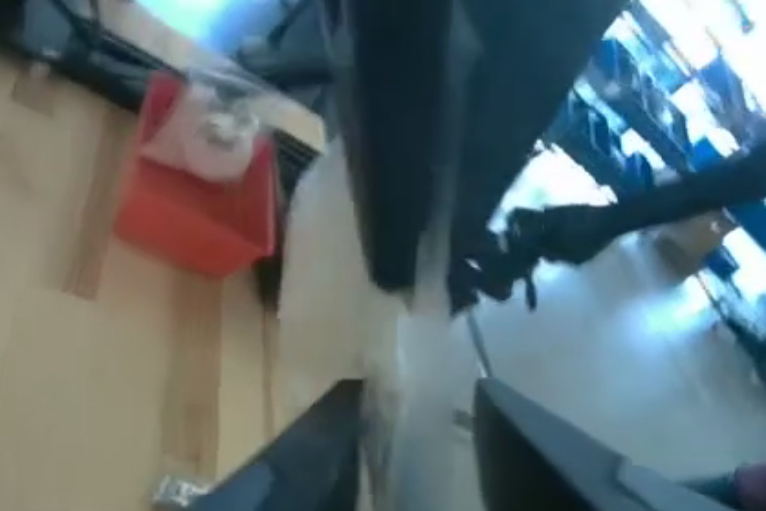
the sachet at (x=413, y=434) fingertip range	17 millimetres
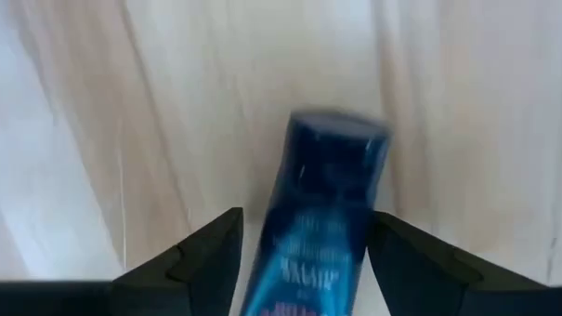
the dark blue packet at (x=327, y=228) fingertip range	24 millimetres
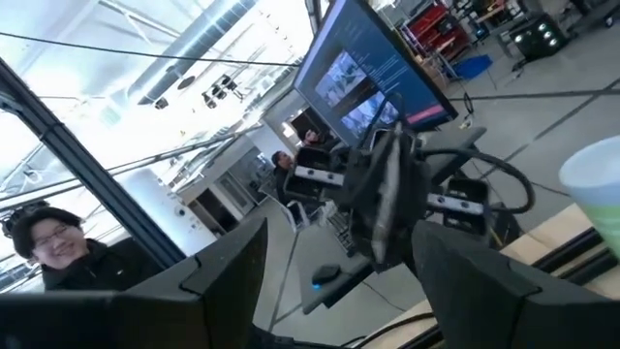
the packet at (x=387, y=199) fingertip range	156 millimetres
